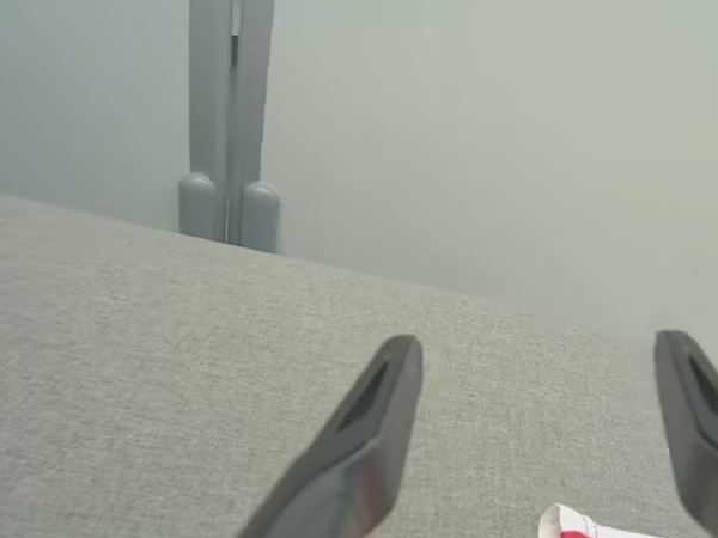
I'd like to know which is nearer the camera: the spot at column 120, row 316 or the spot at column 311, row 138.
Answer: When the spot at column 120, row 316 and the spot at column 311, row 138 are compared by distance to the camera, the closer is the spot at column 120, row 316.
Would the spot at column 584, row 148 be more than 35 centimeters from the camera in this shot? Write 1 for yes and 0 for no.
Answer: 1
Is it the spot at column 475, row 206 or the spot at column 24, row 409 that's closer to the camera?
Answer: Comparing the spot at column 475, row 206 and the spot at column 24, row 409, the smaller distance from the camera belongs to the spot at column 24, row 409.
What's the range from the camera to the spot at column 297, row 80?
Answer: Relative to the camera, the spot at column 297, row 80 sits at a depth of 67 centimeters.
what's the real distance the spot at column 584, row 148 to the spot at column 120, row 316
Answer: The estimated distance from the spot at column 120, row 316 to the spot at column 584, row 148 is 53 centimeters.
